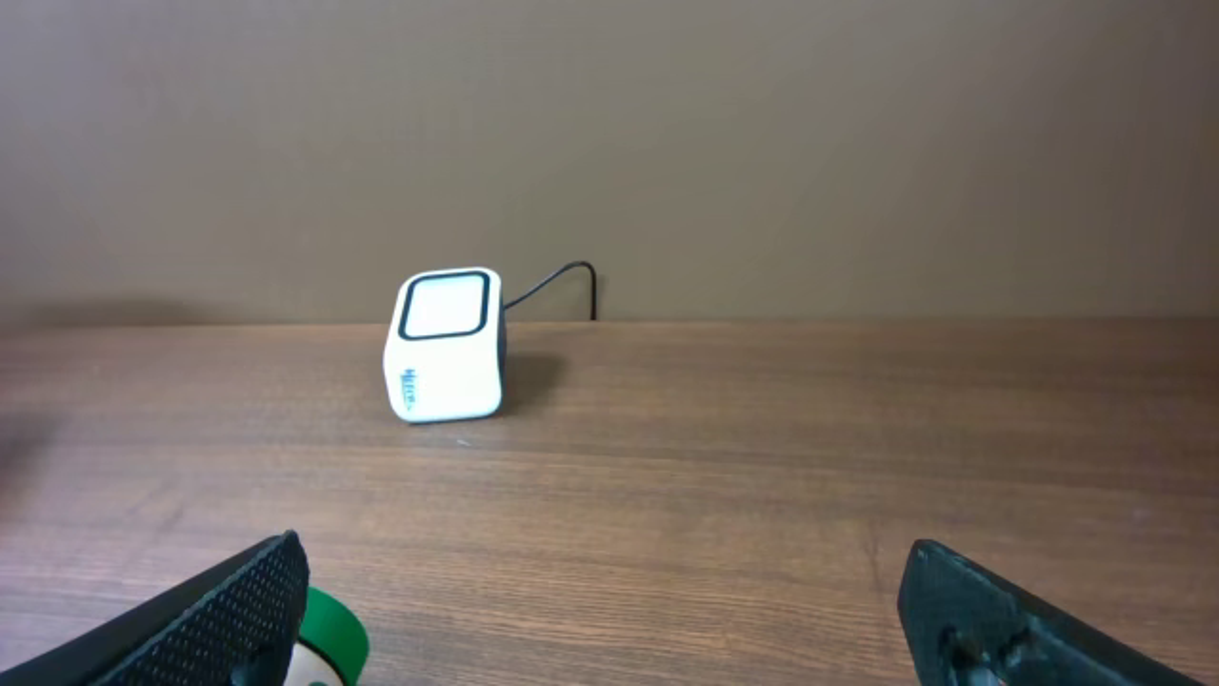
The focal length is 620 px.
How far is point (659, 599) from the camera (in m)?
0.318
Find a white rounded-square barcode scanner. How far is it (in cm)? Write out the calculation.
Pixel: (446, 343)
Edge pixels: (386, 349), (506, 341)
Size in the image = sqrt((506 - 386)^2 + (349 - 341)^2) = 120 px
True size ≈ 9.3 cm
Distance = focal length * true size / size in the image = 620 * 9.3 / 120 = 48.0 cm
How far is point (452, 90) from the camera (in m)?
0.571
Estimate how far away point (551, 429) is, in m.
0.471
